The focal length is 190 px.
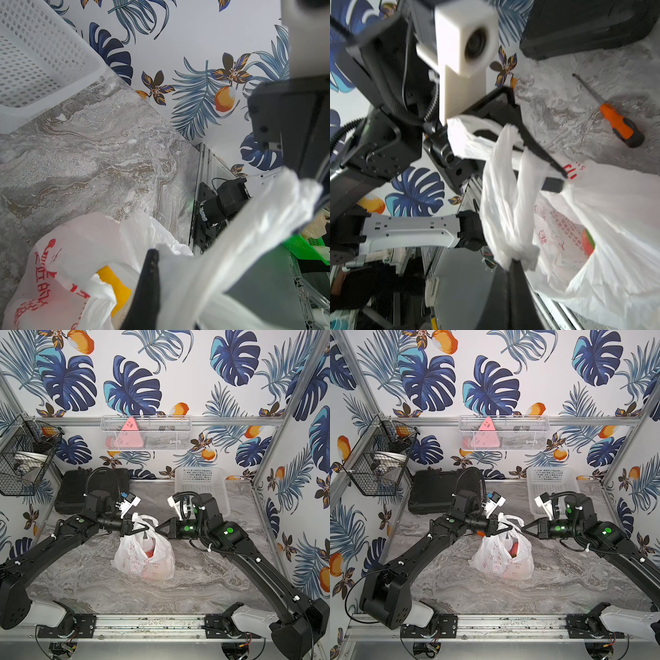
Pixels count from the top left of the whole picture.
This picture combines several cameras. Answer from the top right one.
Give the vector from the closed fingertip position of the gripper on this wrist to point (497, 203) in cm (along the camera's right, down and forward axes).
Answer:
(-0.7, -2.9, 0.6)

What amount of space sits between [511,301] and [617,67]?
1.521 ft

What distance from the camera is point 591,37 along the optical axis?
37.8 cm

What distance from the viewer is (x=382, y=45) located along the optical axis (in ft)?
0.569

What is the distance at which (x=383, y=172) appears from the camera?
0.258 m

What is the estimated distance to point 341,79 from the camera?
1.761 feet

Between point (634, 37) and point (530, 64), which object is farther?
point (530, 64)

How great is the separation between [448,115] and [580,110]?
374 millimetres

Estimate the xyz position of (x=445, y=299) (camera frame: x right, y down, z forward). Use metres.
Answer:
(-0.189, 0.494, 0.758)

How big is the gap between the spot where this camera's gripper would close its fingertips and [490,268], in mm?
527

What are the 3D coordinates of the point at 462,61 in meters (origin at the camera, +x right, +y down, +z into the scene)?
(-0.020, -0.060, 0.116)

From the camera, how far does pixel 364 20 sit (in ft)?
1.681

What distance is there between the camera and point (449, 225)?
0.461 metres

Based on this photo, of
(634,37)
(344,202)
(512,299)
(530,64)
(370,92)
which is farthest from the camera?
(530,64)

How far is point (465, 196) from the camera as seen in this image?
83.0 cm

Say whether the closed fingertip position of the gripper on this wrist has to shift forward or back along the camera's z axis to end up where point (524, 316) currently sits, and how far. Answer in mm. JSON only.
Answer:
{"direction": "back", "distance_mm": 36}

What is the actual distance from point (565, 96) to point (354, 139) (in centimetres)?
44.9

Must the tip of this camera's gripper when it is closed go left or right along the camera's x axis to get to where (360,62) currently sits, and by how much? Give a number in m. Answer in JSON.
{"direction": "left", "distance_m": 0.126}

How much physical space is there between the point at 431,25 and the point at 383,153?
0.166 meters

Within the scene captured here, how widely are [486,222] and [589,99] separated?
0.419 meters

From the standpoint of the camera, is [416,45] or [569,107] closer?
[416,45]

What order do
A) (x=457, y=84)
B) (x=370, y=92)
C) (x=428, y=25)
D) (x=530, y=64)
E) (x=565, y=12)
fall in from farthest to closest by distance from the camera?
(x=530, y=64)
(x=565, y=12)
(x=370, y=92)
(x=457, y=84)
(x=428, y=25)

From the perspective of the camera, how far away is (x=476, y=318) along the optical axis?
0.573m

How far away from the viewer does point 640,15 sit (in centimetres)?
29.9

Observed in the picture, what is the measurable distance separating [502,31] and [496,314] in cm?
77.8

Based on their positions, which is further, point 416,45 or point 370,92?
point 370,92

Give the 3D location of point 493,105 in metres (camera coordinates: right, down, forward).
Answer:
(-0.001, -0.049, 0.160)
